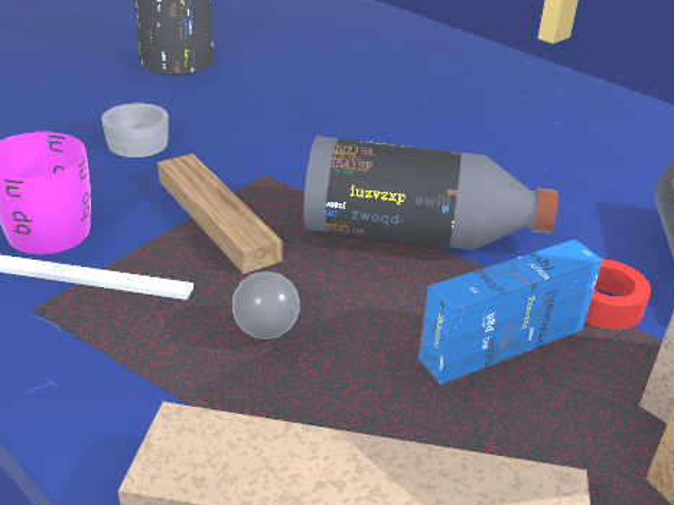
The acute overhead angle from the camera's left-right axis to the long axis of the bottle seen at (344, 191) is 9 degrees.
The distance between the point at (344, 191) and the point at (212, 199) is 102 mm.
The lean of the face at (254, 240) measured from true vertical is 89 degrees.
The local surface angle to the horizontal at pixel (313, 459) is 0 degrees.
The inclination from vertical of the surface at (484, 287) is 90 degrees.
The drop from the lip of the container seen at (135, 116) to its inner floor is 21 mm.
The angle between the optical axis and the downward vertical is 55 degrees.
